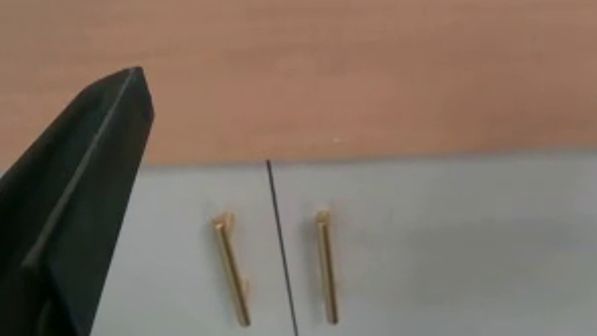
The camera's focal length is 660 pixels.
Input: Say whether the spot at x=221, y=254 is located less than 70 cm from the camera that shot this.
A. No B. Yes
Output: B
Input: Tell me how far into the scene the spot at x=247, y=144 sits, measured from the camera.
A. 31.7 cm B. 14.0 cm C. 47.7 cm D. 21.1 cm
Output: C
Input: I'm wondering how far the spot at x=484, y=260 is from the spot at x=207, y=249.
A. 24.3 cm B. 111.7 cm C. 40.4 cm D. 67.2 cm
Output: A
